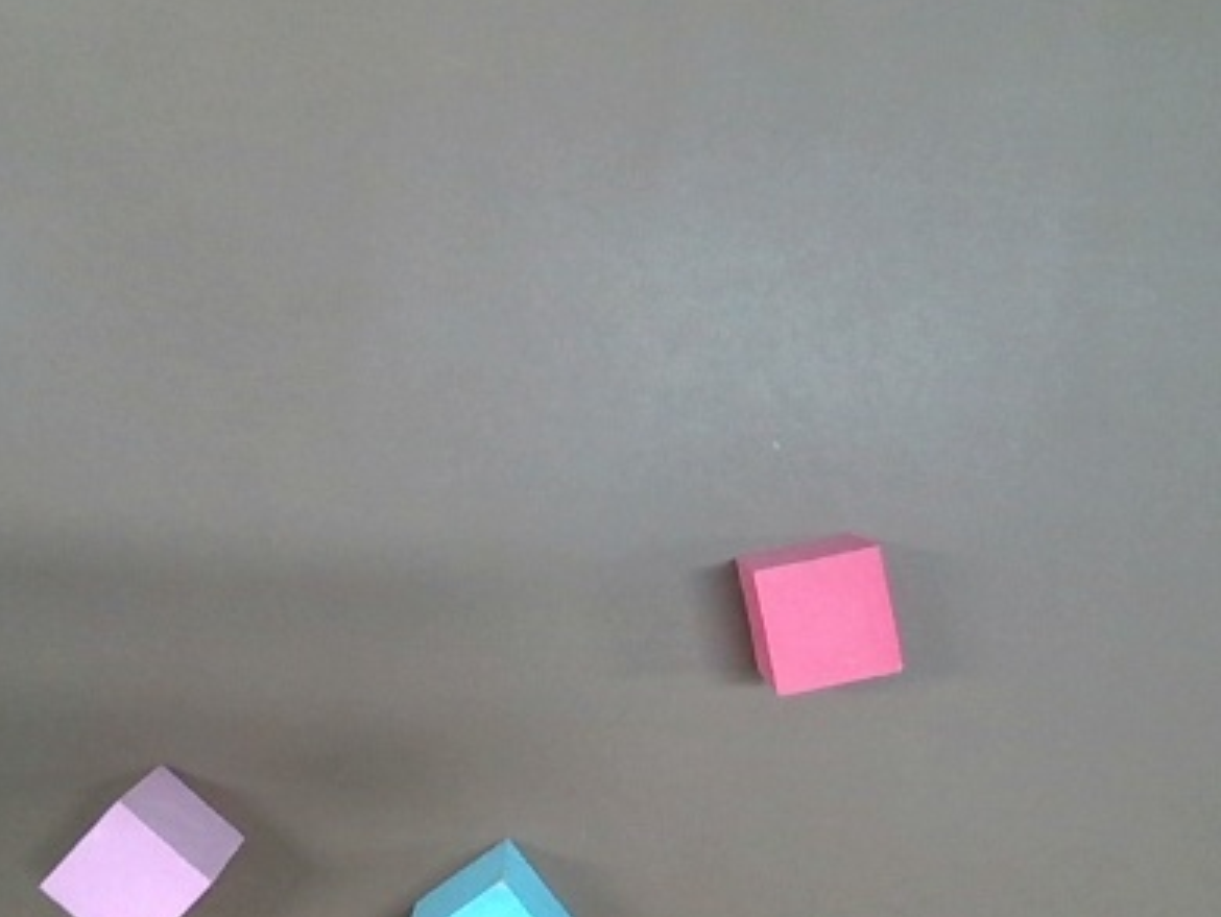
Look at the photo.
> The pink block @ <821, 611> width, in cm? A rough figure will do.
Something like 6 centimeters.
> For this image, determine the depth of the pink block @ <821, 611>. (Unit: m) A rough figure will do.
Estimated at 0.55 meters.
